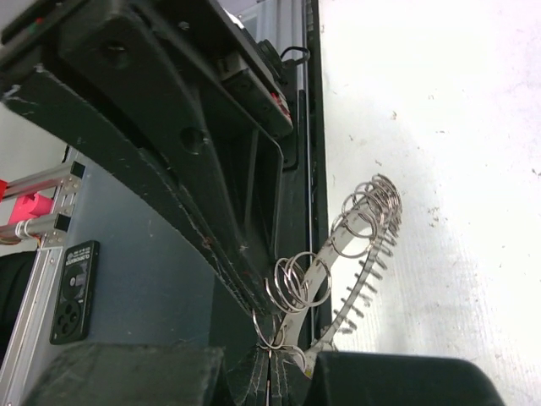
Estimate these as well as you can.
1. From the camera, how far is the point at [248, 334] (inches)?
15.4 in.
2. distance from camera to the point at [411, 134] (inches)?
15.4 in.
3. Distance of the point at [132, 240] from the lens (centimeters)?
54.5 cm.
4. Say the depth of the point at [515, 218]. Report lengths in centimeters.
31.0 cm.
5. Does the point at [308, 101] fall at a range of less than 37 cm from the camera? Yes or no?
No.
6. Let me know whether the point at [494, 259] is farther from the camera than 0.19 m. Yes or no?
Yes.
